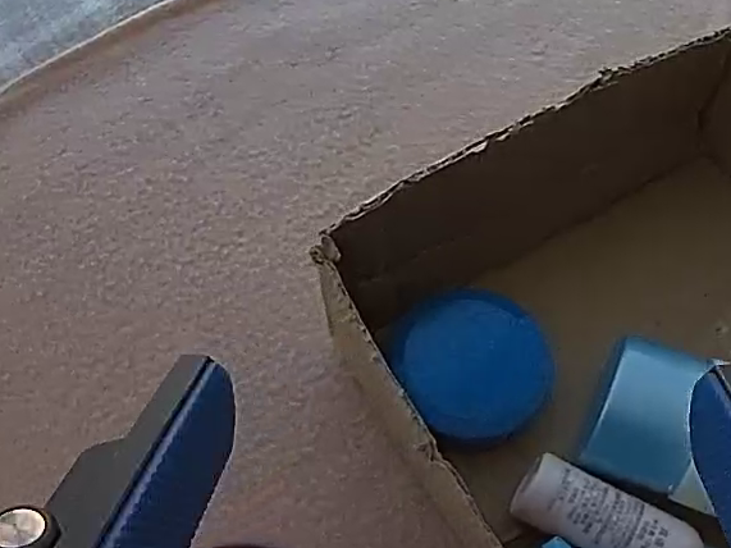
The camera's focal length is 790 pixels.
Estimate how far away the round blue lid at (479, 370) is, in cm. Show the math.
True span ≈ 4.8 cm
Edge pixels: (433, 296), (517, 431)
Span in the image = √((517 − 433)² + (431 − 296)²) = 159 px
Depth = focal length × true span / span in the image = 790 × 4.8 / 159 = 23.8 cm
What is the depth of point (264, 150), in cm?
29.1
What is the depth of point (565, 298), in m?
0.26
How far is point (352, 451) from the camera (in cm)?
22.7
